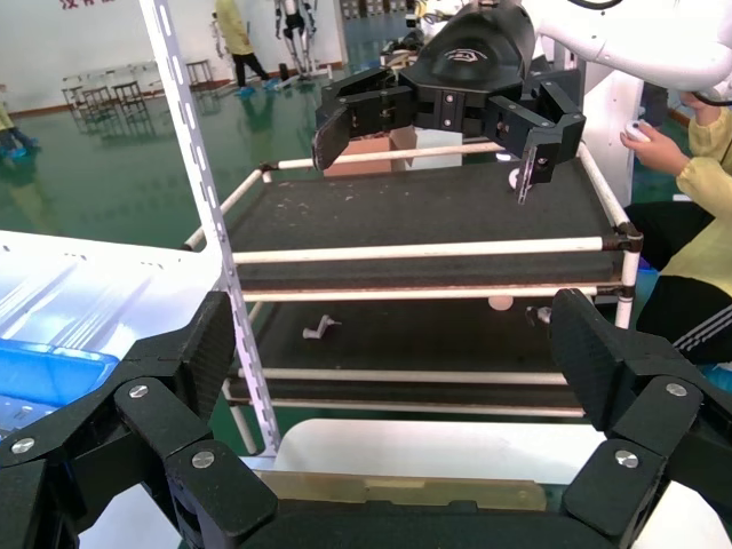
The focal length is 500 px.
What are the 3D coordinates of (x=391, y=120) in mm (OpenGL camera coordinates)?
(16, 94, -307)

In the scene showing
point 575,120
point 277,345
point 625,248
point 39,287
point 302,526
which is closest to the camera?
point 302,526

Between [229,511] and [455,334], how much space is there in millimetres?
1472

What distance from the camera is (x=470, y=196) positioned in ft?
4.722

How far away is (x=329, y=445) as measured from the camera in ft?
2.451

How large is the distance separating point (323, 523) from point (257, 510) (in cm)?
1.1

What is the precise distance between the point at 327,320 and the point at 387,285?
0.474 meters

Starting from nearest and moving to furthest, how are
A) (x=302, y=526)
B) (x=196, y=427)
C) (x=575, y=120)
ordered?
(x=302, y=526) → (x=196, y=427) → (x=575, y=120)

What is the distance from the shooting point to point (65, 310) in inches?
23.68

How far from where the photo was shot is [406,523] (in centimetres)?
7.0

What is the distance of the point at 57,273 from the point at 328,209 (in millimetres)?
829

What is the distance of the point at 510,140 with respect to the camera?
28.1 centimetres

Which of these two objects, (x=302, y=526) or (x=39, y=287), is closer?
(x=302, y=526)

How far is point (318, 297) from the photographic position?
3.937ft

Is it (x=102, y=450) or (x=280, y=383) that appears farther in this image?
(x=280, y=383)

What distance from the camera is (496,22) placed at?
304mm

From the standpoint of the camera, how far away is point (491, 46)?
29.9cm

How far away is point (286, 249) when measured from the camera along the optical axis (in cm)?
122.0

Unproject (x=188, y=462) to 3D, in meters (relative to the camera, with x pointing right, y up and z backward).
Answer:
(-0.031, -0.032, -0.085)

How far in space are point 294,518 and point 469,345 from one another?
143.4 centimetres

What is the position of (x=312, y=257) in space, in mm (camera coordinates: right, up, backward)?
(-125, 38, -1168)

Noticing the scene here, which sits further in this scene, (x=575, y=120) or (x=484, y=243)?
(x=484, y=243)

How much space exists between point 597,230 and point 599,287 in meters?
0.156
